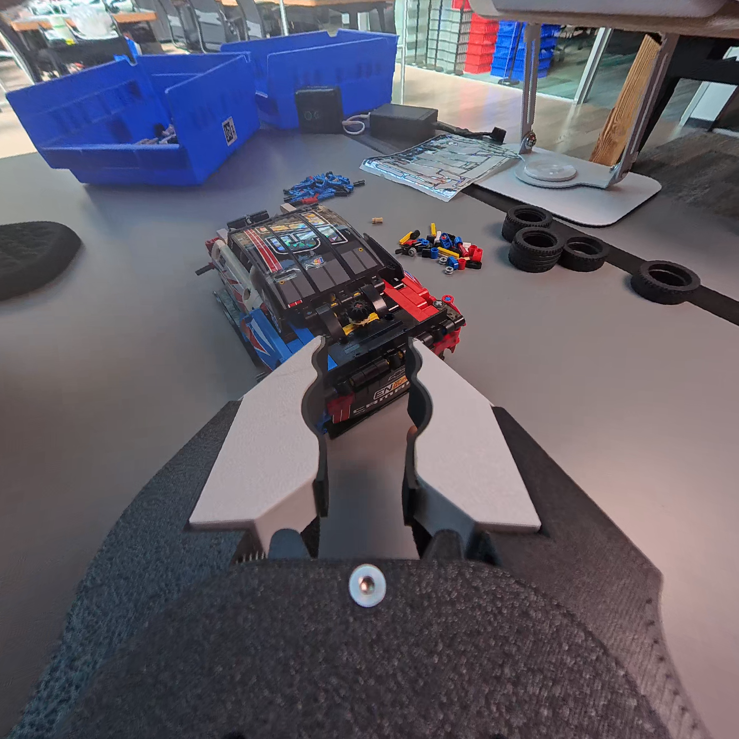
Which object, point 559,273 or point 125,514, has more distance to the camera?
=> point 559,273
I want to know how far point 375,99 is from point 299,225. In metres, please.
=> 0.64
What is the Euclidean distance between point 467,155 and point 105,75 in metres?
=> 0.58
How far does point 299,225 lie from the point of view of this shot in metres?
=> 0.21
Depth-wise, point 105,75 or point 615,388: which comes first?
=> point 615,388
